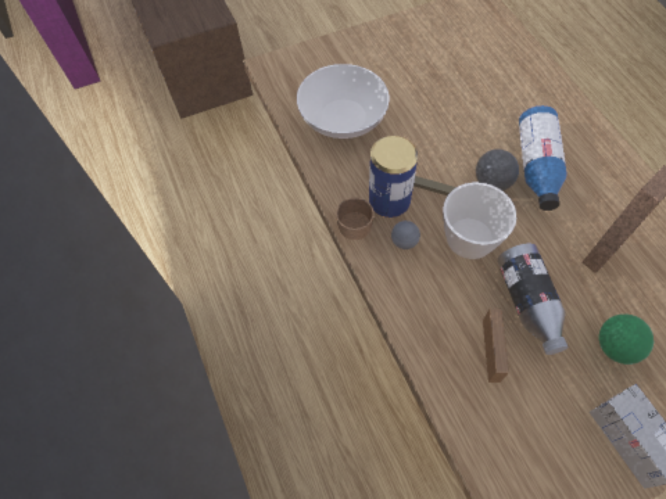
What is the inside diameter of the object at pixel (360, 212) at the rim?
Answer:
About 0.052 metres
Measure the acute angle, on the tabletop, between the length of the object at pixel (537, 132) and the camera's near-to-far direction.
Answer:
About 8 deg
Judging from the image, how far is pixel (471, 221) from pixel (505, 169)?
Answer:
About 0.093 metres
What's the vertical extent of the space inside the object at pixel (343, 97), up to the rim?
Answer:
About 0.045 metres
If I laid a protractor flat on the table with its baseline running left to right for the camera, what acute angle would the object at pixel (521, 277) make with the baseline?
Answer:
About 78 deg
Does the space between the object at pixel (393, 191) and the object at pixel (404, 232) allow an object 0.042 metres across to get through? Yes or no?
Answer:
No
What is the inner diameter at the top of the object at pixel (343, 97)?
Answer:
About 0.146 metres
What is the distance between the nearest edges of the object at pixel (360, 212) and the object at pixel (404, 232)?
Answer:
About 0.032 metres
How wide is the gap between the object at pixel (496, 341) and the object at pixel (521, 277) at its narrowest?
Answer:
About 0.027 metres
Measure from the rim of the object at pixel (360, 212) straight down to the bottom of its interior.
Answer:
About 0.033 metres
